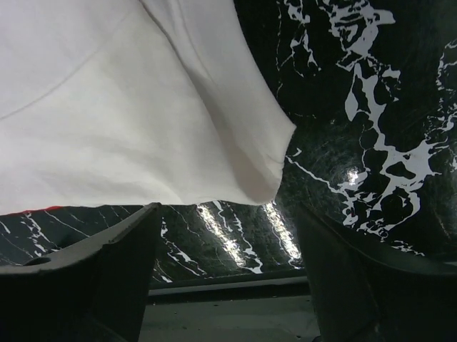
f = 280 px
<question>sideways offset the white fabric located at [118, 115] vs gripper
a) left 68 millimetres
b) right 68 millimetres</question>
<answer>a) left 68 millimetres</answer>
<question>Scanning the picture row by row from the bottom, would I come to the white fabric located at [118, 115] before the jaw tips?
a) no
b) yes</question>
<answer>a) no</answer>
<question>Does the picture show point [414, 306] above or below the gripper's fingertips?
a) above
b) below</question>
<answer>b) below</answer>
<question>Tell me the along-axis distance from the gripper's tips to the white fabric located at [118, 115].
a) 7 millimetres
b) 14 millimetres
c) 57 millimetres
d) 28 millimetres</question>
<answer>c) 57 millimetres</answer>
